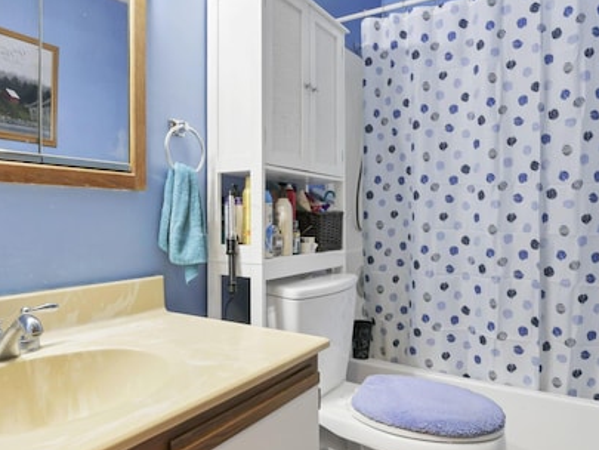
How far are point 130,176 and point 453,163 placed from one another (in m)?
1.41

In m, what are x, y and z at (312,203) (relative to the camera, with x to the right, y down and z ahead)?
(0.05, -0.09, 1.76)

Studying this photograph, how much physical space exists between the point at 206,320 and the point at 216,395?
510mm

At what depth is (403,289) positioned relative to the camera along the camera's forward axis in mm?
2147

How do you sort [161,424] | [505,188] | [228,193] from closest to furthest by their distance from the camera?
1. [161,424]
2. [228,193]
3. [505,188]

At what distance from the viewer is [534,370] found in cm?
181

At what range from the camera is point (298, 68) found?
1550mm

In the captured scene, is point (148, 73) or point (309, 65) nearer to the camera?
point (148, 73)

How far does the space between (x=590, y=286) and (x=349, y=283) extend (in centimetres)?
100

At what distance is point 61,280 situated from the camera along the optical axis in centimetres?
108

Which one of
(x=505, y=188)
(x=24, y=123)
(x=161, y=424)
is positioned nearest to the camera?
(x=161, y=424)

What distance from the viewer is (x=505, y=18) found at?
1856mm

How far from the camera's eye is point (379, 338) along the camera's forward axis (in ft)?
7.23

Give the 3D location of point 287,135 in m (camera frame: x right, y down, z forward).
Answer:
(-0.04, -0.31, 1.50)

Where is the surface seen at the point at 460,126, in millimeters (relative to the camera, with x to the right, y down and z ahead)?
(732, -448, 1963)

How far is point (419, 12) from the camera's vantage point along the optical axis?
6.70 ft

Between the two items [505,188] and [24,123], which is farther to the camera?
[505,188]

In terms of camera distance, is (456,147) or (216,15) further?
(456,147)

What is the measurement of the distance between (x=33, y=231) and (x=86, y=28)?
538 mm

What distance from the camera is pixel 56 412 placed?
2.89 ft

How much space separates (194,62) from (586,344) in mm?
1854

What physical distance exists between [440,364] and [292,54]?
151 centimetres

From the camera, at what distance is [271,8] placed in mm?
1401
